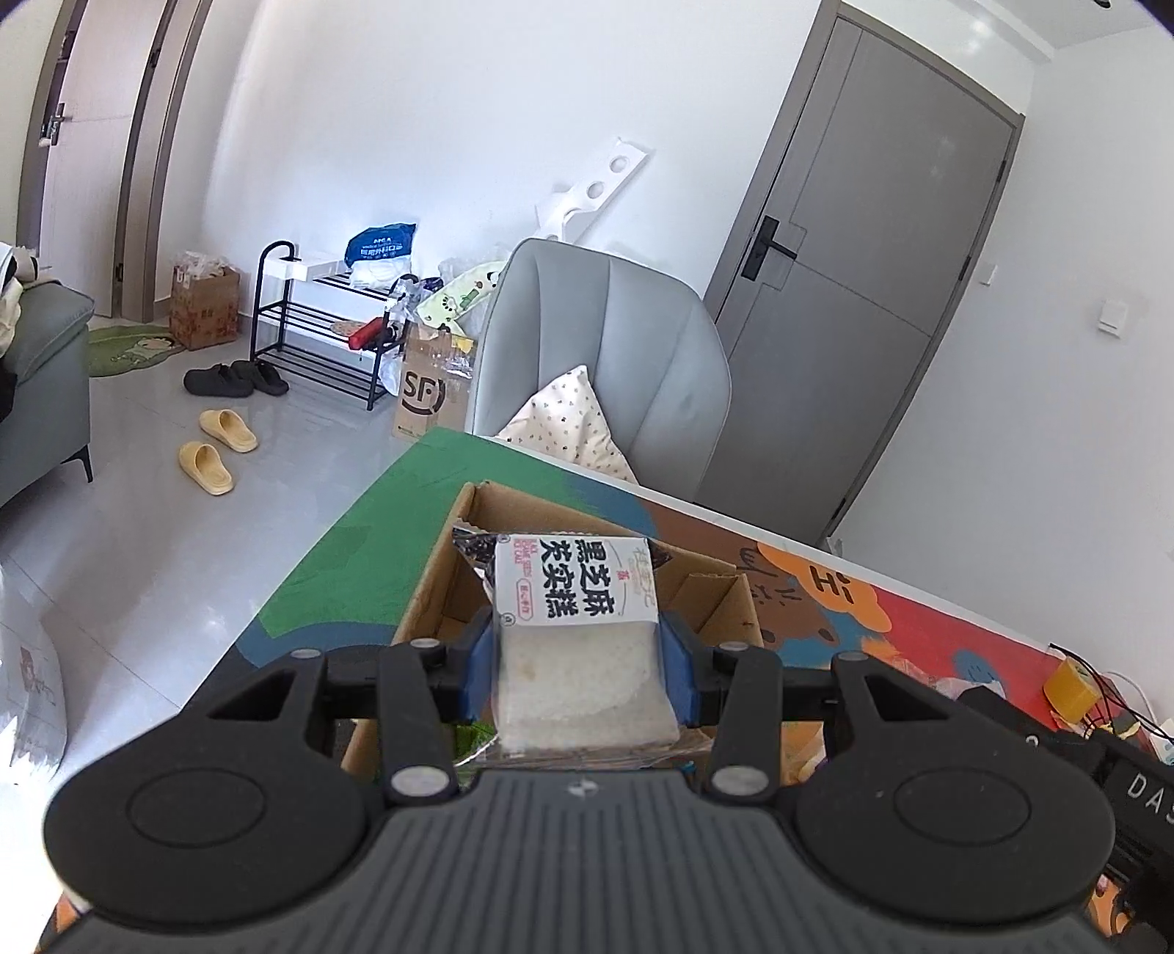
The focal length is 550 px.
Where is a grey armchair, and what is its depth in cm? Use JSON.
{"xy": [625, 345], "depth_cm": 88.1}
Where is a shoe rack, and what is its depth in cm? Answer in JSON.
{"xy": [315, 322], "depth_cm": 189.0}
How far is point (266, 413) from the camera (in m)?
1.65
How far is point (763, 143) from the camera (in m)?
1.42
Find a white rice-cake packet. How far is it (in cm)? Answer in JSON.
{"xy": [580, 630], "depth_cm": 12.9}
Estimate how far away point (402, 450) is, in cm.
172.6
